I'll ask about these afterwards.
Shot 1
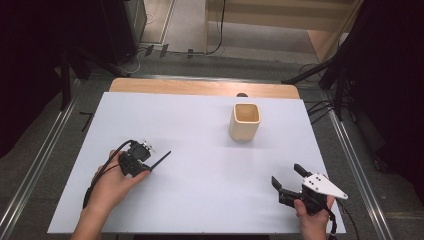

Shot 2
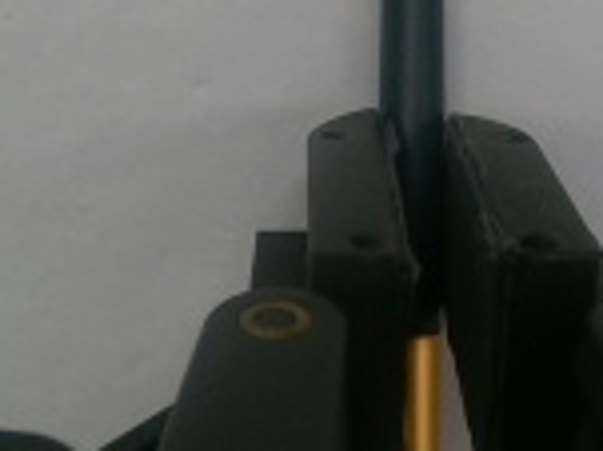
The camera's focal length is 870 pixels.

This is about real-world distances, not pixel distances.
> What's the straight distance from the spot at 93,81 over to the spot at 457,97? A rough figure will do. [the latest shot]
Best guess: 5 cm.
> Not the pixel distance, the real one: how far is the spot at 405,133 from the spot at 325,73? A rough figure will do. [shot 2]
Just about 2 cm.
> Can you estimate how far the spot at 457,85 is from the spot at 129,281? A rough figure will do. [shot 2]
Best guess: 5 cm.
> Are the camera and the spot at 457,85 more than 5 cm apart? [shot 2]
yes
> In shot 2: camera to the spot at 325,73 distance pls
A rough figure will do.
Depth: 11 cm.
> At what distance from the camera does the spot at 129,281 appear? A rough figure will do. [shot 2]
The spot at 129,281 sits about 12 cm away.
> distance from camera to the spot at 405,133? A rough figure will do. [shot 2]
About 10 cm from the camera.
